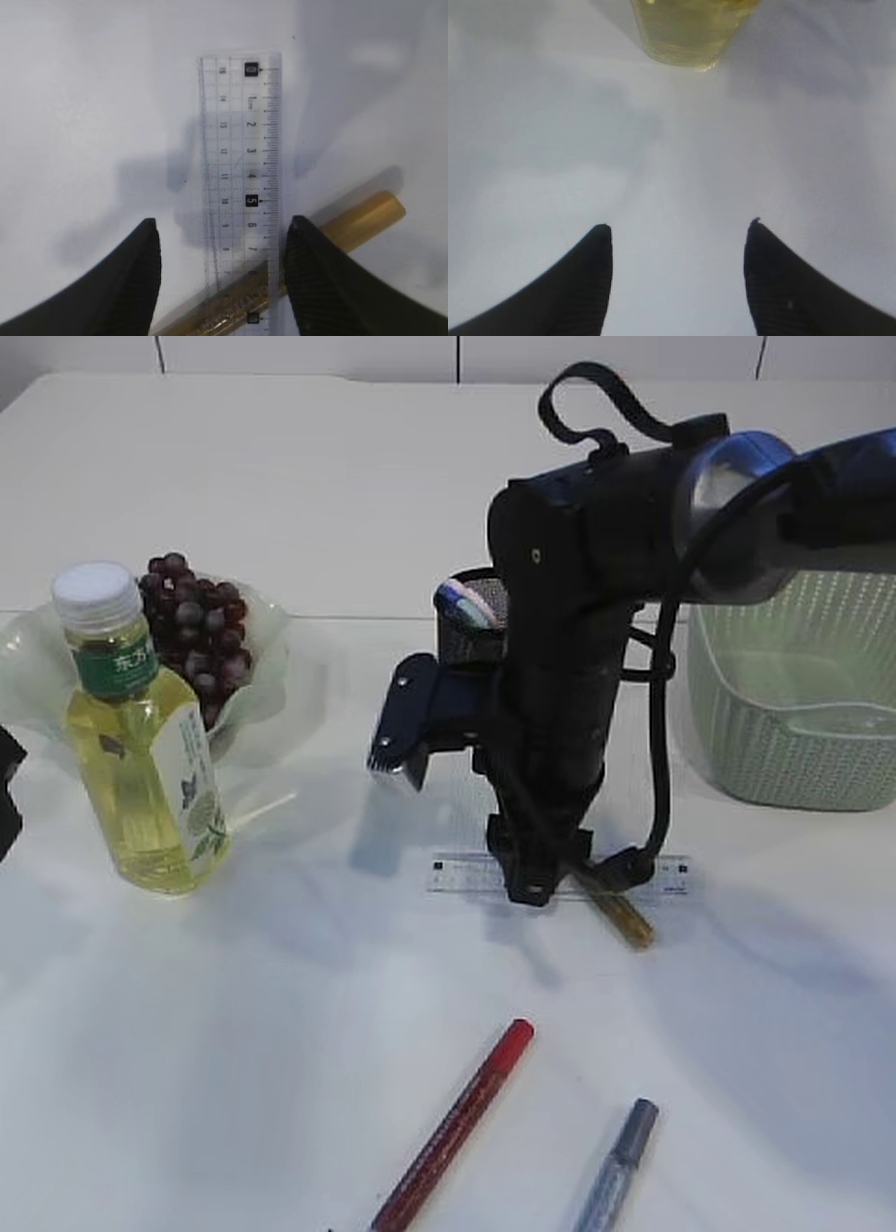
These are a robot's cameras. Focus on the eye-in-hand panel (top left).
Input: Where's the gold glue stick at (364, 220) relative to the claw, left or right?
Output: right
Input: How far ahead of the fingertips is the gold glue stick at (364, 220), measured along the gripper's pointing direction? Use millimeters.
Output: 14
